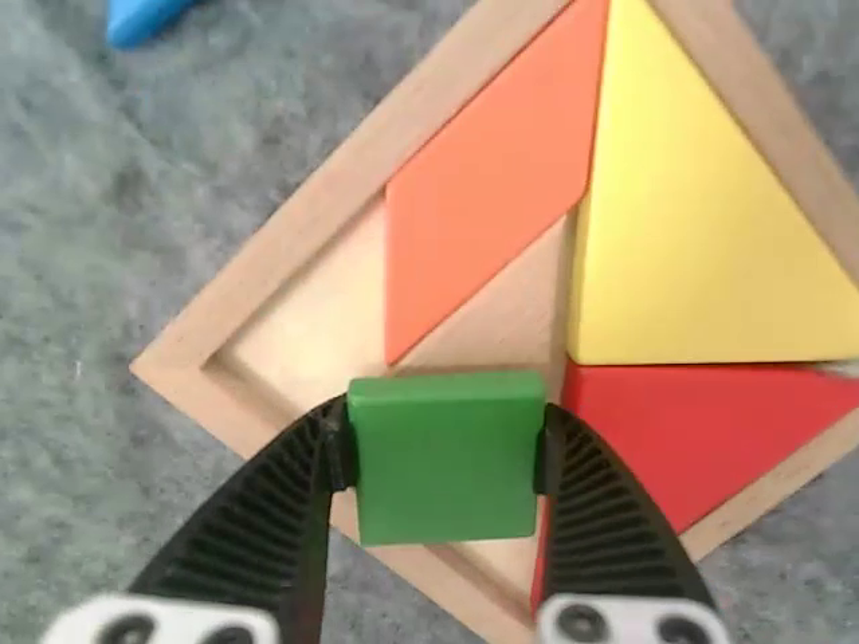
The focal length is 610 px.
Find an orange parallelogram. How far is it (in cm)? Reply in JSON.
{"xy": [490, 176], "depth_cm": 10.8}
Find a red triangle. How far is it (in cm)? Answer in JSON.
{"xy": [698, 430], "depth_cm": 12.8}
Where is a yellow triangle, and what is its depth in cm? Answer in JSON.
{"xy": [685, 228], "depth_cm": 11.3}
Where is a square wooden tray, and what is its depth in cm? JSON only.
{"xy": [275, 287], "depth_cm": 11.5}
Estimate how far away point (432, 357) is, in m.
0.122
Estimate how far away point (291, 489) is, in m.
0.096
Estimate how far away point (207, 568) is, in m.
0.081
